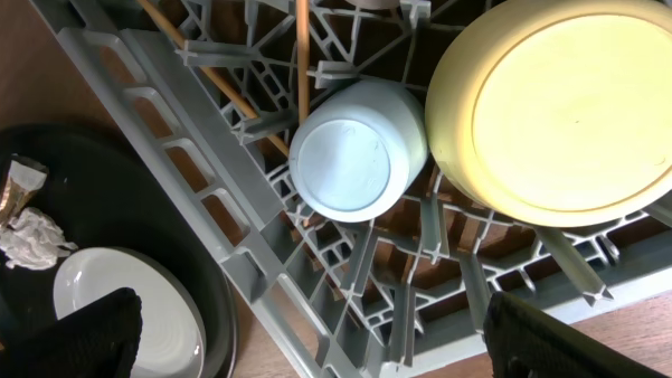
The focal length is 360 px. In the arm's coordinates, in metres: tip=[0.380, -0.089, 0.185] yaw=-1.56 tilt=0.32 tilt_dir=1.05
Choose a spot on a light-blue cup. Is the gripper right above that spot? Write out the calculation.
Light-blue cup: pixel (353, 160)
Spot straight below the gripper: (359, 203)
Error right in the picture: about -0.004 m
Error up in the picture: about 0.021 m
Picture right, in the arm's axes = (cos(yaw), sin(yaw)) = (cos(-1.56), sin(-1.56)) = (0.011, -1.000)
Picture up, in the arm's axes = (-sin(yaw), cos(yaw)) = (1.000, 0.011)
Move = error right * picture right + error up * picture up = -0.004 * (0.011, -1.000) + 0.021 * (1.000, 0.011) = (0.021, 0.004) m
New position = tip + move = (0.380, -0.089) + (0.021, 0.004) = (0.401, -0.085) m
Distance to move = sqrt(0.021^2 + 0.004^2) = 0.021 m
Lined up (within 0.02 m)? 0.021 >= 0.02, so no
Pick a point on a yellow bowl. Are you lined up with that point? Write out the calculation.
Yellow bowl: pixel (561, 100)
Spot straight below the gripper: (359, 203)
Error right in the picture: about 0.082 m
Error up in the picture: about 0.050 m
Picture right, in the arm's axes = (cos(yaw), sin(yaw)) = (cos(-1.56), sin(-1.56)) = (0.011, -1.000)
Picture up, in the arm's axes = (-sin(yaw), cos(yaw)) = (1.000, 0.011)
Move = error right * picture right + error up * picture up = 0.082 * (0.011, -1.000) + 0.050 * (1.000, 0.011) = (0.051, -0.081) m
New position = tip + move = (0.380, -0.089) + (0.051, -0.081) = (0.431, -0.170) m
Distance to move = sqrt(0.051^2 + (-0.081)^2) = 0.096 m
Lined up (within 0.02 m)? 0.096 >= 0.02, so no
